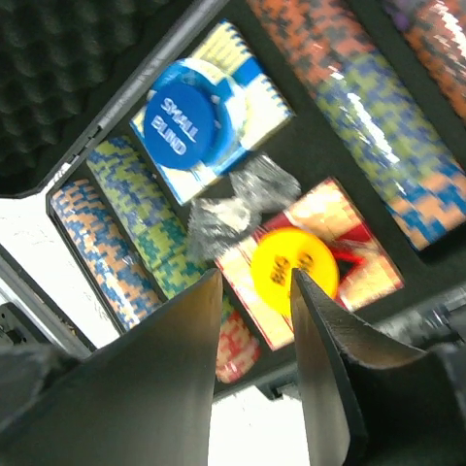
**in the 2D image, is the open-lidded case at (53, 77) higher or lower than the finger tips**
Higher

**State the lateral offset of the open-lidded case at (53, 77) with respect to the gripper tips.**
Left by 12.4 centimeters

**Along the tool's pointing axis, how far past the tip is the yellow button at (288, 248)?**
Around 4.0 centimeters

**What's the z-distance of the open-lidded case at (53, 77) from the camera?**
Around 23.3 centimeters

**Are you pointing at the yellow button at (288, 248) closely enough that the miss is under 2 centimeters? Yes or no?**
No

